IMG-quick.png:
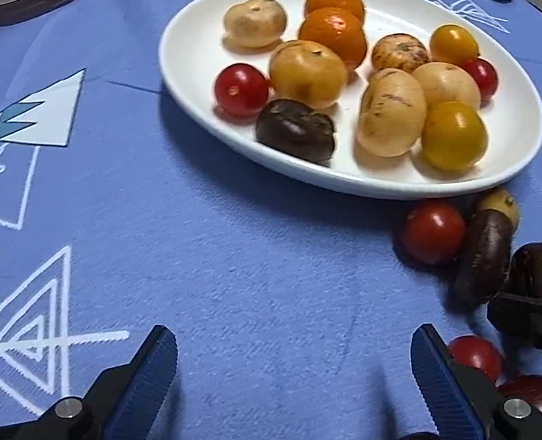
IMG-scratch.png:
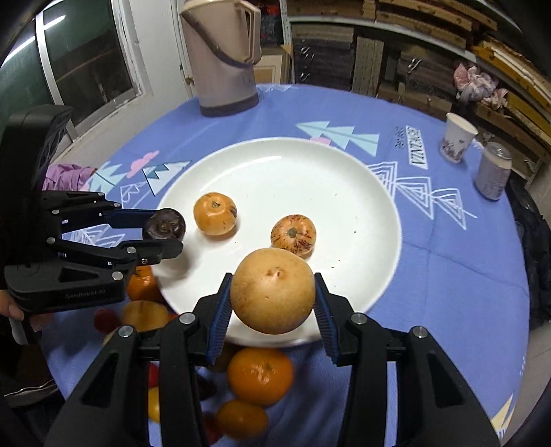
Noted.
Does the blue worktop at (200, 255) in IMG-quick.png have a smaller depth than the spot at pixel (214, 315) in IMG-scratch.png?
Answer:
No
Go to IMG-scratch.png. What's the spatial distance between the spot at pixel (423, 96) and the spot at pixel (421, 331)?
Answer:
53.1 inches
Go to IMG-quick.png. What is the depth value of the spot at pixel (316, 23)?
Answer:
8.4 inches
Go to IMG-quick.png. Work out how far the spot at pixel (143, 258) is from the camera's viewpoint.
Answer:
6.7 inches
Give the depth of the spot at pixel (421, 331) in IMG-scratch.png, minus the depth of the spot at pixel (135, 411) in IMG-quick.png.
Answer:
-1.0 inches
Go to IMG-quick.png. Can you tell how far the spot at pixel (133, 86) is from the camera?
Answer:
9.7 inches
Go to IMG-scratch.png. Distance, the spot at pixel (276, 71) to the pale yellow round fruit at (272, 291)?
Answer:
55.6 inches
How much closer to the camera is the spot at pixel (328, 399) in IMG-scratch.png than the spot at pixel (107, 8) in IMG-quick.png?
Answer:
8.3 inches
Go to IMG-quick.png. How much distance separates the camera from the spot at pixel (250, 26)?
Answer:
9.3 inches
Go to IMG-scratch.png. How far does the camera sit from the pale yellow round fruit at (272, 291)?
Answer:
3.6 inches
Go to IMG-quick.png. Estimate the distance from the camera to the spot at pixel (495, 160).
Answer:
7.7 inches
